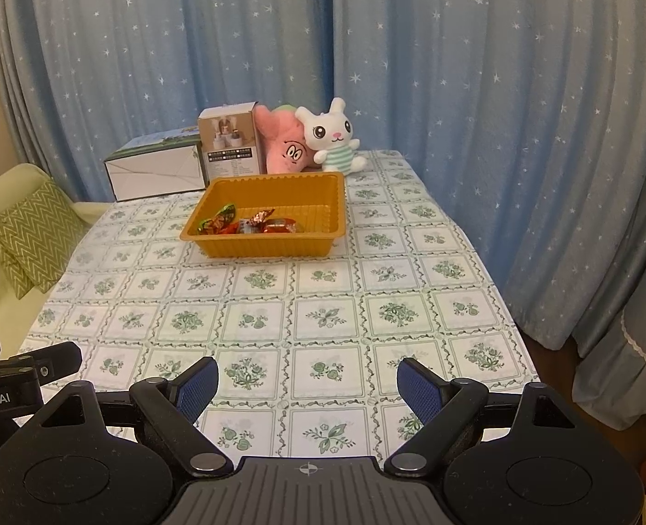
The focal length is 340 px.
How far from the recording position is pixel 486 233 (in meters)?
1.061

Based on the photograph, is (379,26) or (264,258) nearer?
(264,258)

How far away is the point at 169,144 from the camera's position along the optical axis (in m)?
0.755

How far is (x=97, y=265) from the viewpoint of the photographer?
58.8 cm

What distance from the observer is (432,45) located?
78.5cm

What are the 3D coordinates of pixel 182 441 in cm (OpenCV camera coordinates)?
(-2.9, 3.7, 6.0)

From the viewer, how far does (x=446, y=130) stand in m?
0.933

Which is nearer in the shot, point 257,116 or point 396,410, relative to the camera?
point 396,410

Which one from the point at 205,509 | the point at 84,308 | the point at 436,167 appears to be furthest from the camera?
the point at 436,167

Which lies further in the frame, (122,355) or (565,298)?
(565,298)

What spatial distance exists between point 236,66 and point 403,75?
0.499m

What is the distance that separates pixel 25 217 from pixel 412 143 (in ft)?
4.820

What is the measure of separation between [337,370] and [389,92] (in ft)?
2.537

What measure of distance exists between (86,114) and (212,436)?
142.8 cm

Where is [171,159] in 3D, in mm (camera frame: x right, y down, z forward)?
(-364, -256, 749)

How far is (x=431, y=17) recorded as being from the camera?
2.404 feet

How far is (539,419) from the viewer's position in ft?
0.235

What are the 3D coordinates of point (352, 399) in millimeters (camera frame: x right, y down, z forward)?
(34, 153, 364)

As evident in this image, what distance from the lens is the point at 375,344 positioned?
0.425 m

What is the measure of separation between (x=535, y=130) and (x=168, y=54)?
1177mm

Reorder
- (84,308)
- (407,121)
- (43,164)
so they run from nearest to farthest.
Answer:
(84,308), (407,121), (43,164)

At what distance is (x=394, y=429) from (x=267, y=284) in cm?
29.2

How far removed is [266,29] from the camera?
2.690 ft
